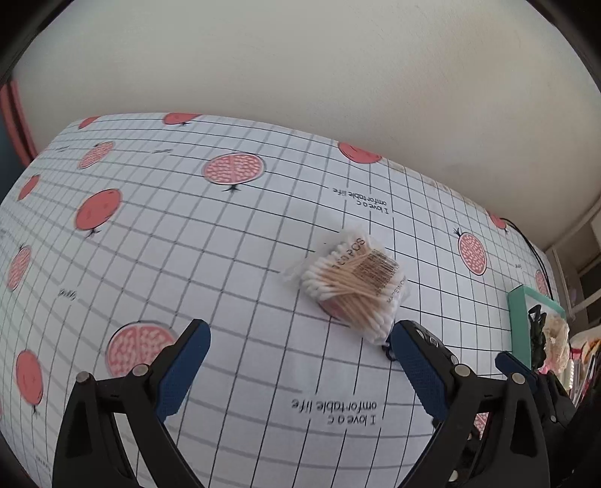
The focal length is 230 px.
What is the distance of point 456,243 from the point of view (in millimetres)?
249

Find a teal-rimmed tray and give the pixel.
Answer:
(520, 322)

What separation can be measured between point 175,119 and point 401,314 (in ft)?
1.362

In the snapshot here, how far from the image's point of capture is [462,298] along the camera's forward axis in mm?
209

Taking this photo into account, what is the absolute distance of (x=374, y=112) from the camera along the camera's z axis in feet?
1.024

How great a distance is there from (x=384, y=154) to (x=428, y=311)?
0.993 feet

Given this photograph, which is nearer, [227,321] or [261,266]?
[227,321]

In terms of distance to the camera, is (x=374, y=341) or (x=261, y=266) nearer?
(x=374, y=341)

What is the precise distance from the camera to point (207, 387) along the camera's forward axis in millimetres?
134

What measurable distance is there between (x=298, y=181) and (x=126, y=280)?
0.664 feet

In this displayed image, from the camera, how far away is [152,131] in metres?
0.265

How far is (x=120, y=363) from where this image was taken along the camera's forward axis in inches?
4.89

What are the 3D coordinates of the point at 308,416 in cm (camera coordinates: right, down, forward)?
(0.6, 11.2, 13.5)

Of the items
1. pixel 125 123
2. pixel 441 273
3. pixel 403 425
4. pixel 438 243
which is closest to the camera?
pixel 403 425

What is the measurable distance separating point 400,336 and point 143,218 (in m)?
0.237

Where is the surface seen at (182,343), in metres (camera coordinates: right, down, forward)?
(-0.049, 0.035, 0.083)

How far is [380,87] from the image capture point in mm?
272

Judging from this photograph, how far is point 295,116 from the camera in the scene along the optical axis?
35.0 cm
